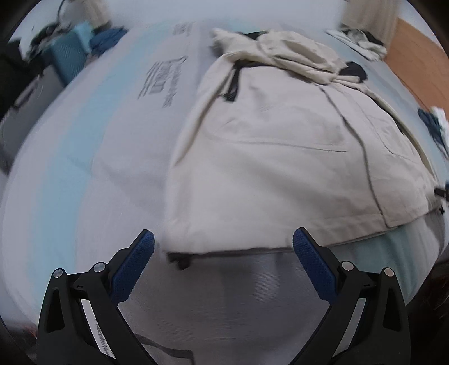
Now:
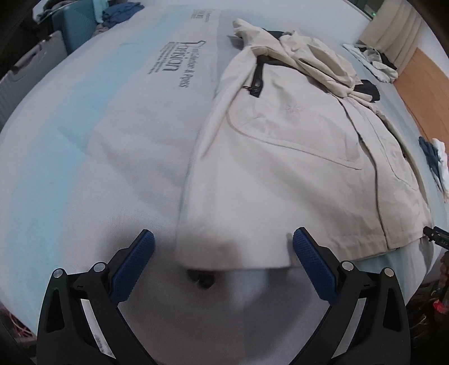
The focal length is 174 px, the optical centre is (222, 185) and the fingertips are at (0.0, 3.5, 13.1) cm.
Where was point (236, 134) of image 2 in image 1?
[210, 141]
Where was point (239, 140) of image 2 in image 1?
[213, 145]
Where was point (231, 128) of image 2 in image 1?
[205, 136]
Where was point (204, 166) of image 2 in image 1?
[179, 172]
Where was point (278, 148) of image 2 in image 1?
[251, 145]
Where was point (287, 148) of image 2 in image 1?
[260, 144]
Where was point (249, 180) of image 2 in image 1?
[222, 179]
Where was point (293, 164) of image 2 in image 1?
[266, 157]
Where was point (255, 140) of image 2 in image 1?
[228, 143]
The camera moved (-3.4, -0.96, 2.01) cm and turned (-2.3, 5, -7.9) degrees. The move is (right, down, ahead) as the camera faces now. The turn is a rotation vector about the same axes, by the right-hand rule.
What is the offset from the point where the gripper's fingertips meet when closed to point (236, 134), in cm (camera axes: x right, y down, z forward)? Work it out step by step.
Same point in image 1: (210, 141)
Lens distortion: small
Without the rotation = (210, 141) rotated by (2.3, -5, 7.9) degrees = (201, 131)
Shift in x = 201 - 236 = -35 px
Pixels from centre = 201 - 222 = -21 px
Depth = (focal length · move right - pixels from centre · move ahead) / shift = (174 · (-3.4) - (-21) · 2.01) / (-35) = (-591.6 - (-42.21)) / (-35) = -549.39 / (-35) = 15.7 cm
Right of the camera ≈ 1.3 cm
Down from the camera ≈ -4.8 cm
From the fingertips = (right, down, depth) - fingertips = (1.3, -4.8, 15.7) - (0.0, 3.5, 13.1) = (1.3, -8.3, 2.6) cm
Between the fingers? no
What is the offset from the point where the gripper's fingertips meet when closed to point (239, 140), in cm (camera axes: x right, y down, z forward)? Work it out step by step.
Same point in image 1: (213, 145)
Lens distortion: small
Without the rotation = (213, 145) rotated by (2.3, -5, 7.9) degrees = (204, 135)
Shift in x = 204 - 239 = -35 px
Pixels from centre = 204 - 222 = -18 px
Depth = (focal length · move right - pixels from centre · move ahead) / shift = (174 · (-3.4) - (-18) · 2.01) / (-35) = (-591.6 - (-36.18)) / (-35) = -555.42 / (-35) = 15.9 cm
Right of the camera ≈ 1.6 cm
Down from the camera ≈ -4.3 cm
From the fingertips = (right, down, depth) - fingertips = (1.6, -4.3, 15.9) - (0.0, 3.5, 13.1) = (1.6, -7.8, 2.8) cm
Between the fingers? no
